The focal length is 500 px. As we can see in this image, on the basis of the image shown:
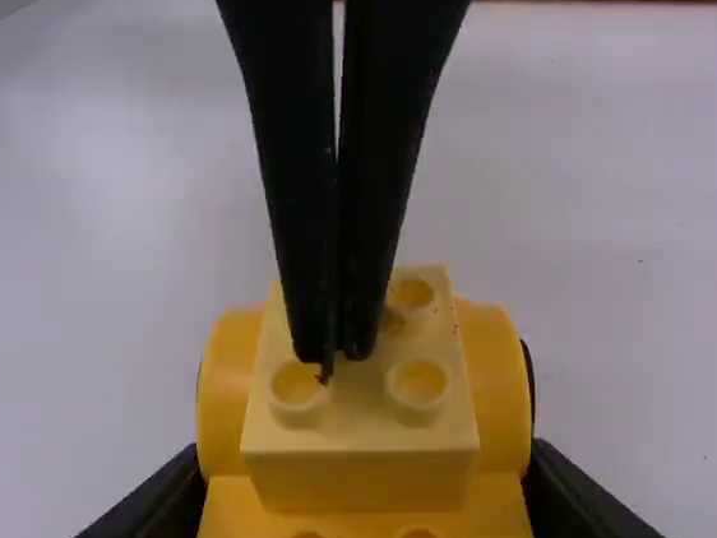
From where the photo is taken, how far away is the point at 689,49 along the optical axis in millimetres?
262

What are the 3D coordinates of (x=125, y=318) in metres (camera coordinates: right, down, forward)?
(-0.064, 0.014, 0.137)

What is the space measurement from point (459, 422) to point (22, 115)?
9.64 inches

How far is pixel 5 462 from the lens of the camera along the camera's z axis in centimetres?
10.8

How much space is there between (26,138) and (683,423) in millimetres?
251

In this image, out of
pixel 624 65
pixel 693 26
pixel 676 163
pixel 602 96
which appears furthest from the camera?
pixel 693 26

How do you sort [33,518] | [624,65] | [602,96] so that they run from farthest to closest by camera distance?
[624,65], [602,96], [33,518]

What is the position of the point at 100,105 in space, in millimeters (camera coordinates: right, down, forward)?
(-117, -74, 230)

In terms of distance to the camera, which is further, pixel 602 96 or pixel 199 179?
pixel 602 96

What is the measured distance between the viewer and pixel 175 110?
22.6 cm

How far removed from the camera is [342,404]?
0.220 feet

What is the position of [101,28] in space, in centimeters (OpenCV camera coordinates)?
(-15.2, -14.2, 30.2)

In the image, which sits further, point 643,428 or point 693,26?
point 693,26

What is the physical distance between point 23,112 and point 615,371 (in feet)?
0.839

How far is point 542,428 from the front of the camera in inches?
4.32

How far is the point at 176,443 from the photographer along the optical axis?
0.110m

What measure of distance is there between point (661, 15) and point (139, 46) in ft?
1.001

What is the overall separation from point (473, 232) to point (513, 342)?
3.10 inches

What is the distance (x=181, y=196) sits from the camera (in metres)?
0.178

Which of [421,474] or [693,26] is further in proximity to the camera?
[693,26]

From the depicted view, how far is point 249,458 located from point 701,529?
0.294 ft

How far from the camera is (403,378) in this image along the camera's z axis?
6.9 cm

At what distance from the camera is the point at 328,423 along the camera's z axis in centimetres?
6.5
